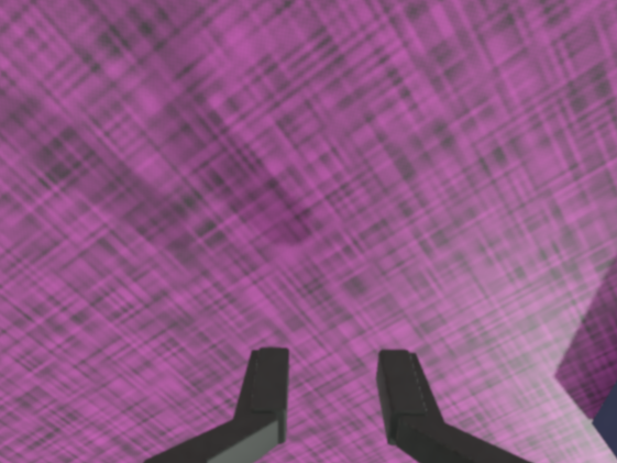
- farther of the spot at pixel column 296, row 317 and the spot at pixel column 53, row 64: The spot at pixel column 296, row 317.
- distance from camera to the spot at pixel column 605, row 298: 7 inches.
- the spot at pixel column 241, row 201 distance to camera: 6 inches.
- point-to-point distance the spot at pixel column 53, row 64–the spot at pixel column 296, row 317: 4 inches.
